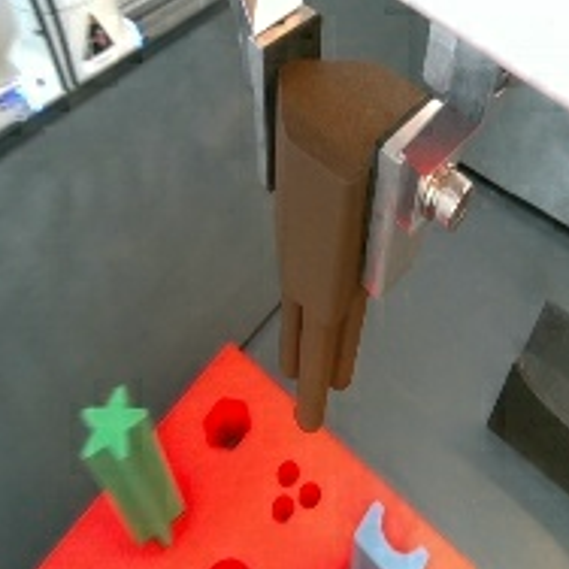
Query: The spot at 49,59 — depth?
A. 53.5 cm B. 131.7 cm C. 84.0 cm
Result: A.
Query: The spot at 152,331 — depth?
A. 73.3 cm B. 41.3 cm C. 130.1 cm D. 230.7 cm
Result: B.
Query: The spot at 543,513 — depth?
A. 53.1 cm B. 36.8 cm
Result: B.
